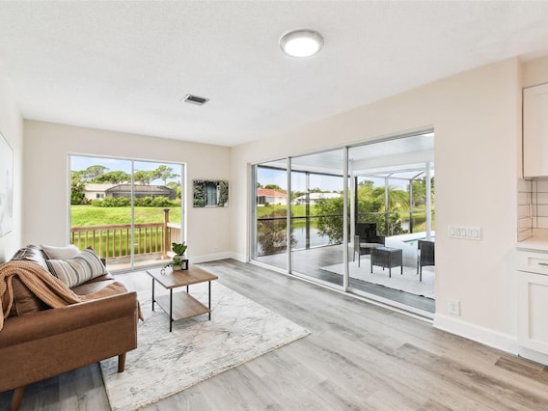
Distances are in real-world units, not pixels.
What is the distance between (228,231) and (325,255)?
8.59 feet

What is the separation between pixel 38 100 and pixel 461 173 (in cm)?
481

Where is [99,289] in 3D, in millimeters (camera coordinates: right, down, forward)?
(-1650, 802, 2698)

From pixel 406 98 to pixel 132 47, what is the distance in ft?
8.87

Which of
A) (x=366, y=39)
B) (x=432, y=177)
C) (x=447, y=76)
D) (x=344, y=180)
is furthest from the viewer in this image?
(x=344, y=180)

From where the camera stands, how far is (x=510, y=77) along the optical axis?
230 cm

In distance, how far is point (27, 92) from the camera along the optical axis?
3.18 meters

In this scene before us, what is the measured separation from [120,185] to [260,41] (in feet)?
13.5

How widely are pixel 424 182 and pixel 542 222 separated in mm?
1146

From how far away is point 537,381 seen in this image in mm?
1922

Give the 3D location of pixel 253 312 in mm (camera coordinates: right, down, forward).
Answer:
(-237, 1240, 3239)

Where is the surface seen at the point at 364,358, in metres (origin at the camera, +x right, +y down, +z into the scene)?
(0.75, 1.26, 2.27)

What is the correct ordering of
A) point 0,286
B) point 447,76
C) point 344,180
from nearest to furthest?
point 0,286 → point 447,76 → point 344,180

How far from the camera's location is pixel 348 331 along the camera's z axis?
8.94 ft

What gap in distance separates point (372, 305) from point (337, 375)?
149cm

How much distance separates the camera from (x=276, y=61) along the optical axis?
2.43m

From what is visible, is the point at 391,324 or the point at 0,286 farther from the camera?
the point at 391,324

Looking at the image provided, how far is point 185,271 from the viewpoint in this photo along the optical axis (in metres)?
3.27

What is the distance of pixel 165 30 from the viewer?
202 centimetres

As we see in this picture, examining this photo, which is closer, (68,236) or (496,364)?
(496,364)

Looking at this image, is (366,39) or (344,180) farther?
(344,180)

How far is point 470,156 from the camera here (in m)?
2.56

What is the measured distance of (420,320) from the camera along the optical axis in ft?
9.55
